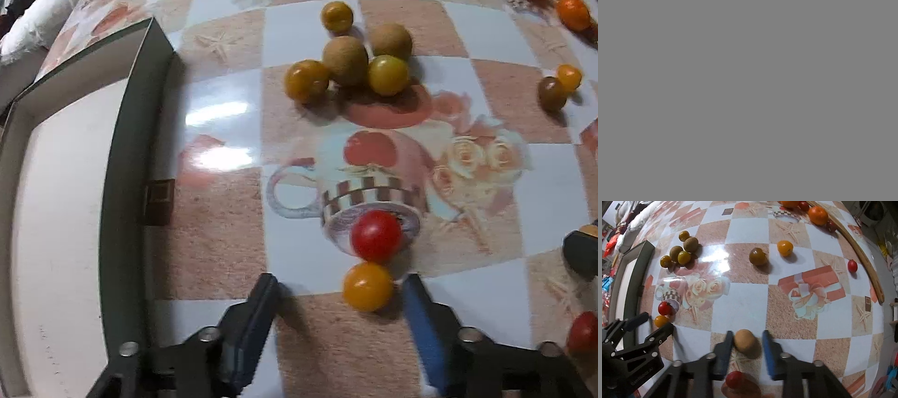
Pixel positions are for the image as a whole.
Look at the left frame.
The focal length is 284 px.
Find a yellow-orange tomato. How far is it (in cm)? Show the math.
Pixel: (366, 286)
Edges: (343, 280), (393, 296)
Size in pixels = sqrt((393 - 343)^2 + (296 - 280)^2) = 52 px
Real size: about 2.2 cm
Depth = focal length * real size / size in pixels = 284 * 2.2 / 52 = 12.0 cm
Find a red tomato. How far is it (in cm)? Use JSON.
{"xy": [377, 236], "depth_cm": 11.2}
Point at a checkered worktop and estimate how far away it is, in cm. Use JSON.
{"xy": [226, 39], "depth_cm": 15.7}
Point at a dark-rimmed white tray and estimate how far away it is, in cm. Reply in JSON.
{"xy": [129, 132], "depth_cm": 11.5}
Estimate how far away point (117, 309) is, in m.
0.095
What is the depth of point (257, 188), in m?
0.134
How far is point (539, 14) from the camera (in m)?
0.172
